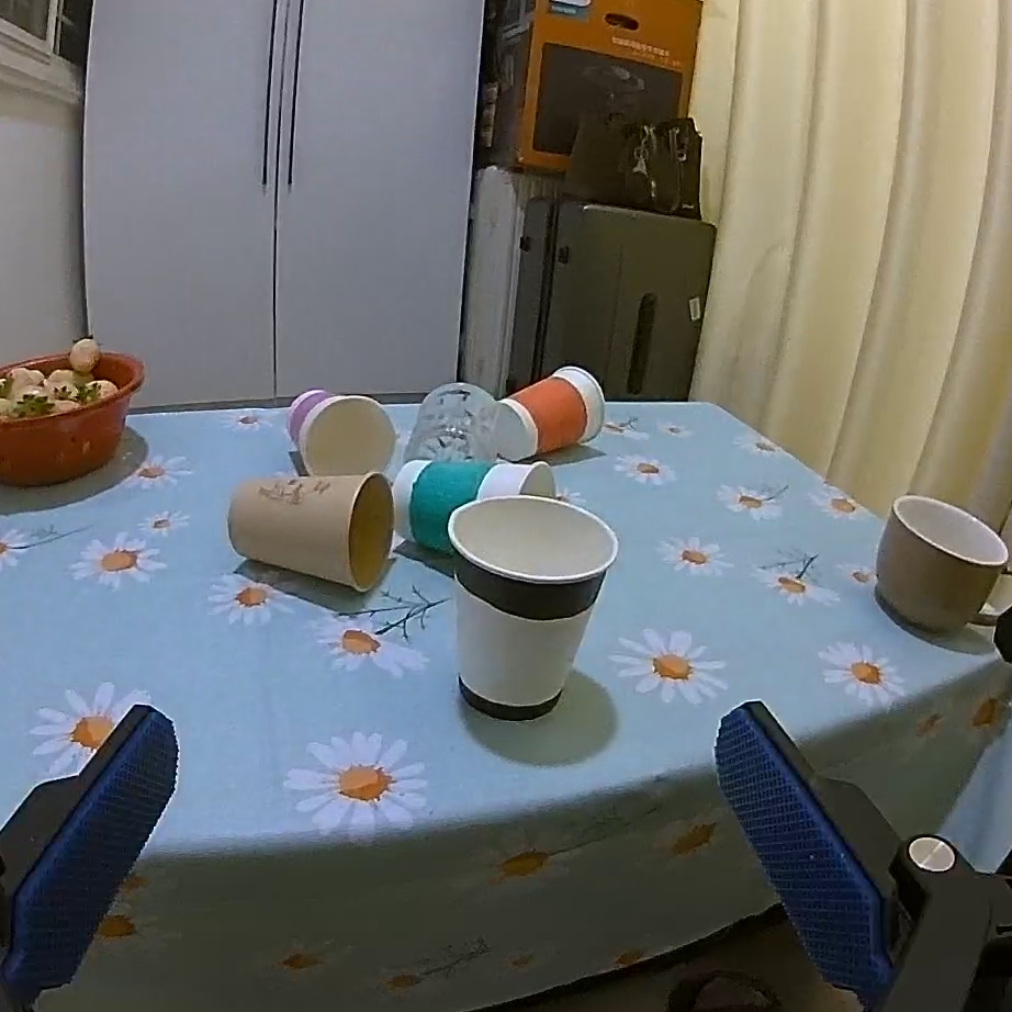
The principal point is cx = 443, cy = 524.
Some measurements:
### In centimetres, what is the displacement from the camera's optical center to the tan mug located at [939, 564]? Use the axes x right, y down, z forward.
(32.3, 2.7, 36.5)

